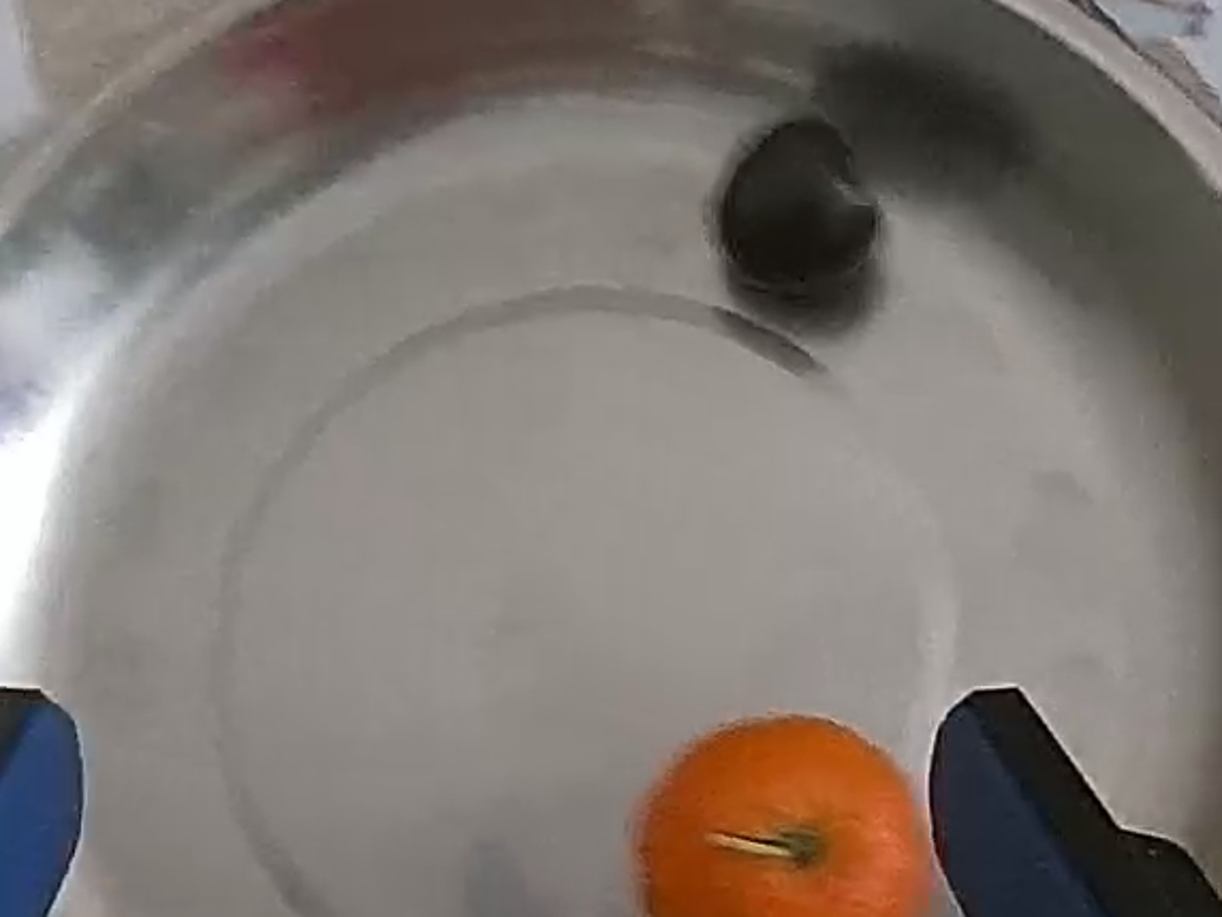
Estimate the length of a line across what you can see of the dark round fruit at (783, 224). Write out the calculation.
Real span ≈ 2.5 cm
Edges: (721, 256), (864, 184)
Span in pixels = sqrt((864 - 721)^2 + (256 - 184)^2) = 160 px
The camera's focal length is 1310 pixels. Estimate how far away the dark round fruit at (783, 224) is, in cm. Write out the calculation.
Distance from the camera = focal length * real span / span in pixels = 1310 * 2.5 / 160 = 20.5 cm
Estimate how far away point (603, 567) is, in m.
0.193
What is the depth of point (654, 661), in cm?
18.5
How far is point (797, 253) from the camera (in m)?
0.192
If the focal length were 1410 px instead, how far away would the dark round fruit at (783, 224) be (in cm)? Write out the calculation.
Distance from the camera = focal length * real span / span in pixels = 1410 * 2.5 / 160 = 22.0 cm
